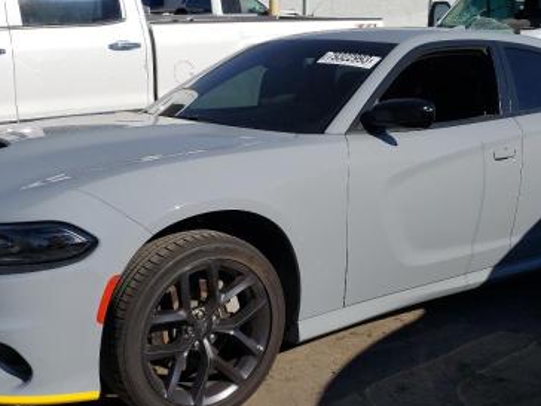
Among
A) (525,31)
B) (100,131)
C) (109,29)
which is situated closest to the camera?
(100,131)

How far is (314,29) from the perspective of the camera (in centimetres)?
815

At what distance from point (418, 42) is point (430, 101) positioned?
1.20 feet

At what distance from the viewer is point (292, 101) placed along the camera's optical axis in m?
4.00

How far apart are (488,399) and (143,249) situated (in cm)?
167

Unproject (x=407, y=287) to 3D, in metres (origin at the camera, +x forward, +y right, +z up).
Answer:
(3.93, 0.67, -0.41)

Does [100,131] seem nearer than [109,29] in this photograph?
Yes

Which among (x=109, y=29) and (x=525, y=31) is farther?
(x=525, y=31)

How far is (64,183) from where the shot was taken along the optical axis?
302 cm

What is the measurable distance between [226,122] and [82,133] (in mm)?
690

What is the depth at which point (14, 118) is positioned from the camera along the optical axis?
6.27 m

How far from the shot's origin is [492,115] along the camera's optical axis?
429cm

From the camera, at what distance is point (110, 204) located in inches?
117

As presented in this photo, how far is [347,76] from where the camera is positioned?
156 inches

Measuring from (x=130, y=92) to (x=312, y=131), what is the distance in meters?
3.46

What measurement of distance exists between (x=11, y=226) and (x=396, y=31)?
7.85 ft

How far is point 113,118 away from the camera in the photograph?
14.1ft

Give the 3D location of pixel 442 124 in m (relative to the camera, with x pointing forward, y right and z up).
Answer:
(4.06, 0.86, 0.39)

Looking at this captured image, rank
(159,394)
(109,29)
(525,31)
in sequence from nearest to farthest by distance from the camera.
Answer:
(159,394) < (109,29) < (525,31)

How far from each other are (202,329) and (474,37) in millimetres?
2291

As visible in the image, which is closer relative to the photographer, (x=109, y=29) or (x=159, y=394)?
(x=159, y=394)

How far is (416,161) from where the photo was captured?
12.5 feet

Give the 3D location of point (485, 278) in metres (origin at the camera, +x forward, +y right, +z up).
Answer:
(4.32, 1.15, -0.41)
